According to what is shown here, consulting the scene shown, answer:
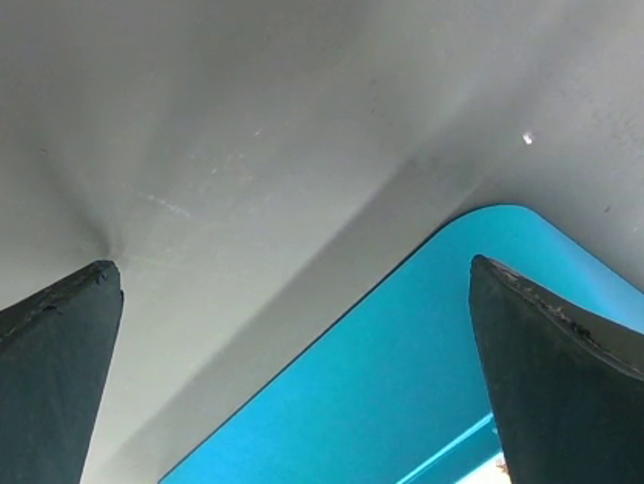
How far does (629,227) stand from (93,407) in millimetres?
170

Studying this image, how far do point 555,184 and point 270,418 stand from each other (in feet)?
0.369

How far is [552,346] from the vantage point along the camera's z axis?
0.340 ft

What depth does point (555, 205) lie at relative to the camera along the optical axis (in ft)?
0.600

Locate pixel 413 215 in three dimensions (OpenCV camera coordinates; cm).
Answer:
(2.5, -0.8, 16.9)

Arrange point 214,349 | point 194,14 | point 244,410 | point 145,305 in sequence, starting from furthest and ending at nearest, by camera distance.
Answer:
1. point 244,410
2. point 214,349
3. point 145,305
4. point 194,14

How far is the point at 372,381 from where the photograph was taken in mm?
171

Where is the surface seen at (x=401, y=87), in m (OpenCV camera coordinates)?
(0.018, -0.036, 0.139)

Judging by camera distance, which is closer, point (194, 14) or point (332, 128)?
point (194, 14)

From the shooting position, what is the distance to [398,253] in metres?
0.178

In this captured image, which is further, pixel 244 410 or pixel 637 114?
pixel 244 410

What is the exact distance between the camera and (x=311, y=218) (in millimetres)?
159

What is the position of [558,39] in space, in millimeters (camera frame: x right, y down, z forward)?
(56, -48, 142)

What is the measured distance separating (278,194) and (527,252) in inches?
2.61

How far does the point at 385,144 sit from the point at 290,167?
2.4cm

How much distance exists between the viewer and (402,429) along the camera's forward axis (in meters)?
0.158

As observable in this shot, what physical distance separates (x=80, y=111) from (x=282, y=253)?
2.61 inches

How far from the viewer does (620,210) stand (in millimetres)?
193

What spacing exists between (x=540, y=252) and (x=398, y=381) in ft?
0.165

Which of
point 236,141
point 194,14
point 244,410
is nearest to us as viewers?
point 194,14

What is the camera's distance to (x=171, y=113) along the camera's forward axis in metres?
0.127

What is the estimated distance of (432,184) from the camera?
163 mm

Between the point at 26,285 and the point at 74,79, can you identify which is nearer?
the point at 74,79
